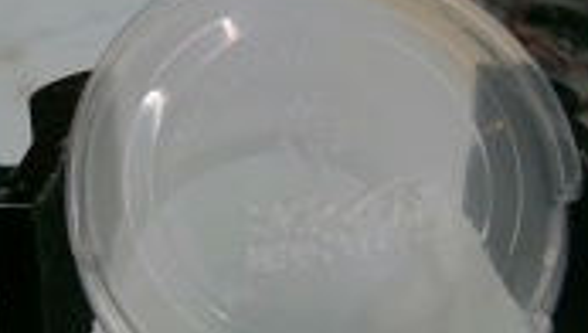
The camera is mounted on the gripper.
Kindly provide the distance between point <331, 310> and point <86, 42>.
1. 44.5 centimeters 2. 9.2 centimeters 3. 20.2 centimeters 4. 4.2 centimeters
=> 1.
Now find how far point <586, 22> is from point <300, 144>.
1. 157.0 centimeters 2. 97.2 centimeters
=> 1.
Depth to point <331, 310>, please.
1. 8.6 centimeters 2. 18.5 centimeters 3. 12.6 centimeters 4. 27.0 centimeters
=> 1.
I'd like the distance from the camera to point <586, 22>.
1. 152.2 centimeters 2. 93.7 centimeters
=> 1.
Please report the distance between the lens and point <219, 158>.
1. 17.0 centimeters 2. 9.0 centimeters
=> 2.
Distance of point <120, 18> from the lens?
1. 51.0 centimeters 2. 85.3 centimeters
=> 1.
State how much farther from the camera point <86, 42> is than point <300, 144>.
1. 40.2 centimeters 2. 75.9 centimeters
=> 1.
